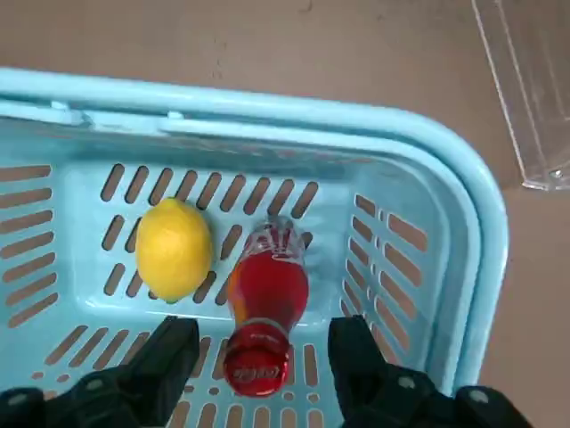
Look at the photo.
<question>Which sits in front relative to the camera, the blue basket seen at (x=463, y=214) or the yellow fruit seen at (x=174, y=248)?</question>
<answer>The blue basket is closer.</answer>
<question>What is the longest measurement of the yellow fruit seen at (x=174, y=248) in centimetres?</question>
<answer>I make the yellow fruit seen at (x=174, y=248) about 8.5 centimetres.</answer>
<question>Looking at the picture, what's the actual width of the yellow fruit seen at (x=174, y=248) in centimetres?</question>
<answer>Probably around 6.0 centimetres.</answer>
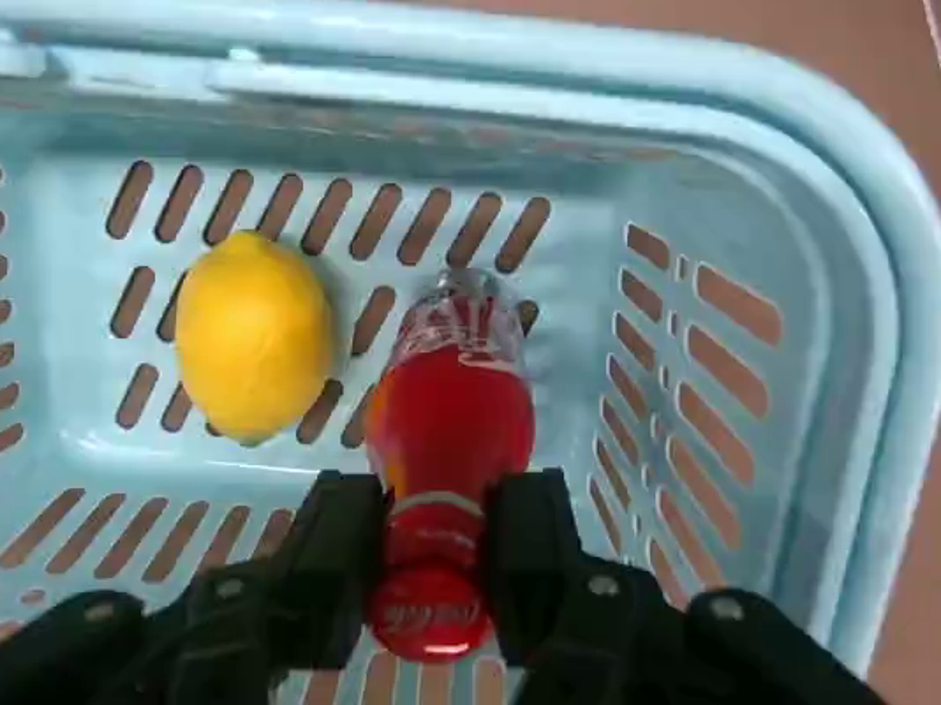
<question>Which sits in front relative to the camera, the yellow fruit seen at (x=252, y=335) or the blue basket seen at (x=881, y=238)?</question>
<answer>The blue basket is closer.</answer>
